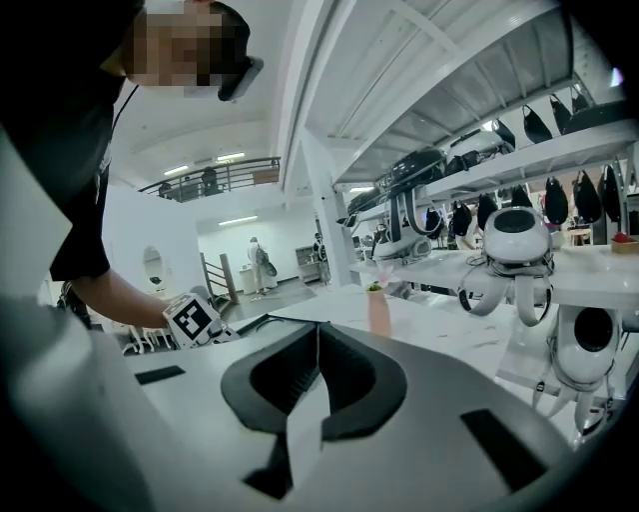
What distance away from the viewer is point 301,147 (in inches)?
72.35

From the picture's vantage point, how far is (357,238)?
19.759ft

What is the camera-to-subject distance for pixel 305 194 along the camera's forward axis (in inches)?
157.59

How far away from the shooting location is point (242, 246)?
453.4cm

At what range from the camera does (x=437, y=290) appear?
1.290 metres

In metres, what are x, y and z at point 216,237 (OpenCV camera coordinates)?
(-3.261, -0.479, 4.205)

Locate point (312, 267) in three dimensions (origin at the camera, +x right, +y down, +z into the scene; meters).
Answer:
(-0.291, 0.542, 5.525)

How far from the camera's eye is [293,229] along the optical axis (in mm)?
5192

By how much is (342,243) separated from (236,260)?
163.92 inches

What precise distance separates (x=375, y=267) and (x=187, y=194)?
16.238 feet

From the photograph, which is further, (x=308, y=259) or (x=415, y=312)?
(x=308, y=259)

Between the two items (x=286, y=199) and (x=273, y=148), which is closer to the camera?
(x=286, y=199)

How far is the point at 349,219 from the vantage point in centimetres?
115.6

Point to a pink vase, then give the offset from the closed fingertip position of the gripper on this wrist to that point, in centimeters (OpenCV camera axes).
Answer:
[376, 308], offset (13.8, 7.6, 21.9)

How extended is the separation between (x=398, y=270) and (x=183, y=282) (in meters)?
2.797

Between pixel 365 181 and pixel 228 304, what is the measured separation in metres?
3.750

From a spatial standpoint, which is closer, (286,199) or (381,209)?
(381,209)

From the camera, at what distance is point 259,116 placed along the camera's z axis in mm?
3918
